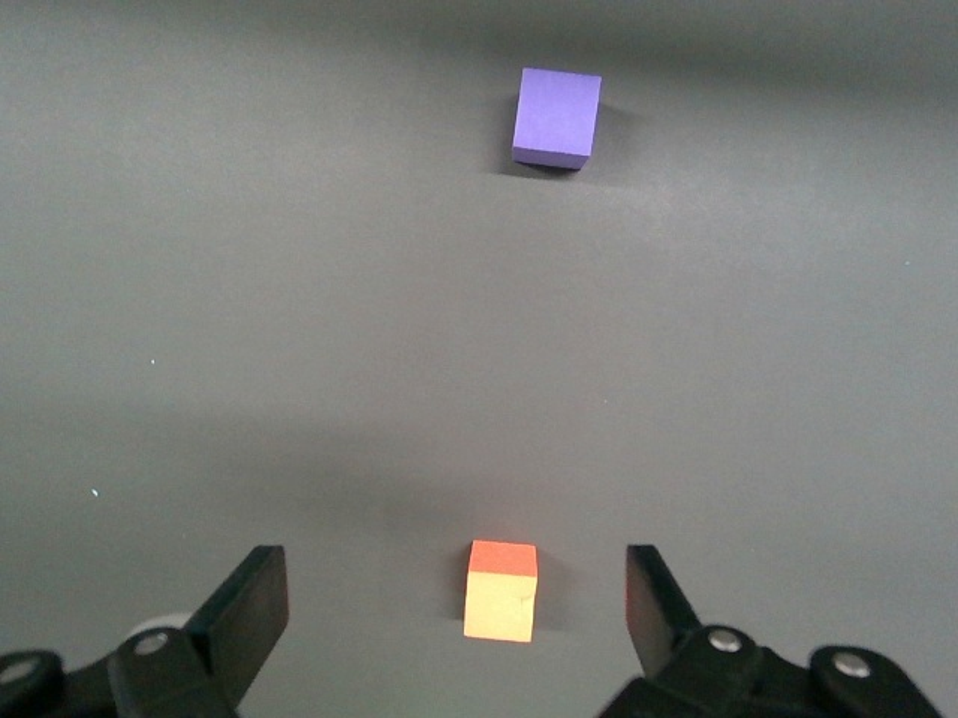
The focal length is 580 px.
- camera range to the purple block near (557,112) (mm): 446
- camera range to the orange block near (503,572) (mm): 502
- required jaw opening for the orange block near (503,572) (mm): 58
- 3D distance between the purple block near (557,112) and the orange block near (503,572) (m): 0.382
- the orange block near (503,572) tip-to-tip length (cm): 8.3
